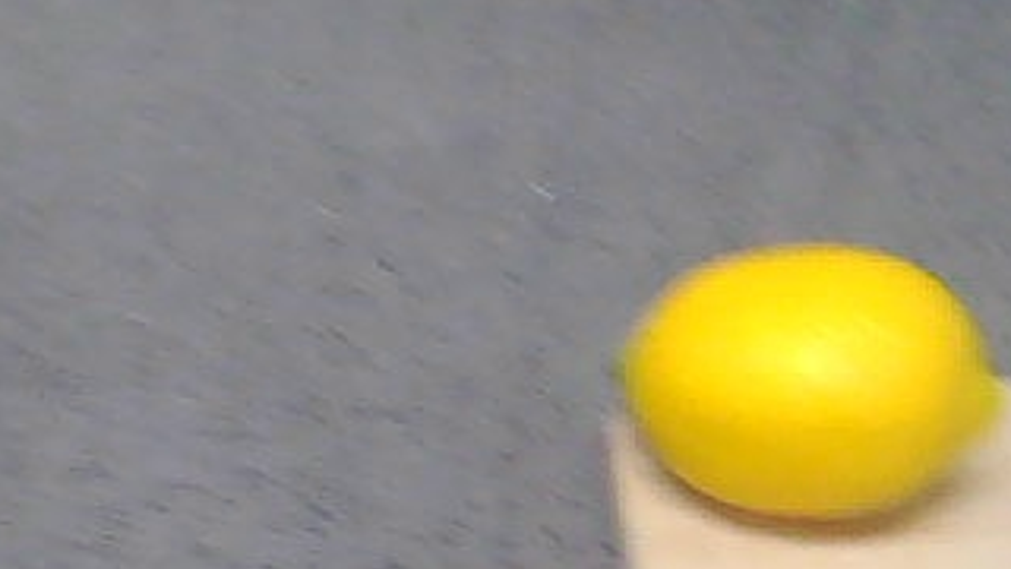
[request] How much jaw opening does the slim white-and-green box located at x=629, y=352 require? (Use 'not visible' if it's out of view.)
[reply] not visible
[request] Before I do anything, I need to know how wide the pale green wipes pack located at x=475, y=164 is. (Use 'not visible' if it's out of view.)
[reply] not visible
